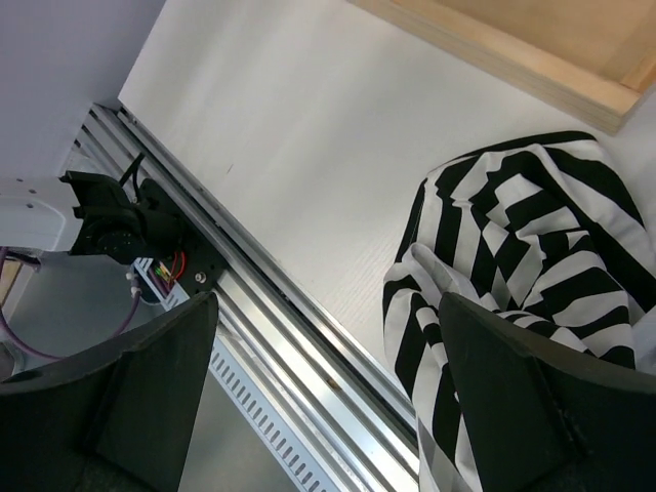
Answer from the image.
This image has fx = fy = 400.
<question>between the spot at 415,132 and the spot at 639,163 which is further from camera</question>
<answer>It would be the spot at 415,132.</answer>
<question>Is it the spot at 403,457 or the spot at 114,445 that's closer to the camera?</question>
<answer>It looks like the spot at 114,445 is nearer.</answer>
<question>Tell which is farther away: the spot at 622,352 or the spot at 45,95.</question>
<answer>The spot at 45,95.</answer>
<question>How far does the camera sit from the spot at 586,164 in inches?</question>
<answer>12.1 in or so.</answer>
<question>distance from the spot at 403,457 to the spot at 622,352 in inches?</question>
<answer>That's roughly 9.3 in.</answer>
